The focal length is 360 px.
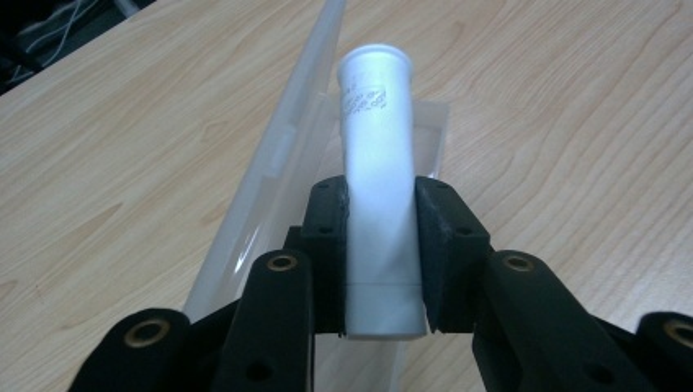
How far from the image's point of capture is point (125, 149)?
0.246 m

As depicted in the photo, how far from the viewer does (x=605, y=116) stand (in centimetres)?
19.0

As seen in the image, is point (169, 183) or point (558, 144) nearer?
point (558, 144)

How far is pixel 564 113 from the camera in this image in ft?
0.641

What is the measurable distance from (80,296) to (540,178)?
256mm

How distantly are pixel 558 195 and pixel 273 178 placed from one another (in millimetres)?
142

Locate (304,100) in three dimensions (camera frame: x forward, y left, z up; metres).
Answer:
(0.125, 0.015, 0.034)

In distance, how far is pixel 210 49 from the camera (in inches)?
11.05

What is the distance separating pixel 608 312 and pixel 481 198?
71 millimetres

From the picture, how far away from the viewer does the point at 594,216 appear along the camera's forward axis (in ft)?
0.544

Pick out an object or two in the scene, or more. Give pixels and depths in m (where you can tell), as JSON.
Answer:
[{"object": "wooden table", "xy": [123, 164], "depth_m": 0.239}, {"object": "white tube", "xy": [376, 196], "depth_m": 0.096}, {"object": "clear plastic case", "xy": [270, 175]}]

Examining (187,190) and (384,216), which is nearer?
(384,216)

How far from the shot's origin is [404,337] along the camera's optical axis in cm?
8.6

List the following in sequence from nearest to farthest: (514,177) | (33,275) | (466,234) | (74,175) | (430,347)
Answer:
(466,234) < (430,347) < (514,177) < (33,275) < (74,175)

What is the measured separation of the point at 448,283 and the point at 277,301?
0.037 metres

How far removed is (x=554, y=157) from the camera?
0.183 m

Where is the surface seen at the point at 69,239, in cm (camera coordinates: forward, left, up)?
(21.7, 17.1, -2.6)

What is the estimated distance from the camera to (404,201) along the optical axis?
0.097m
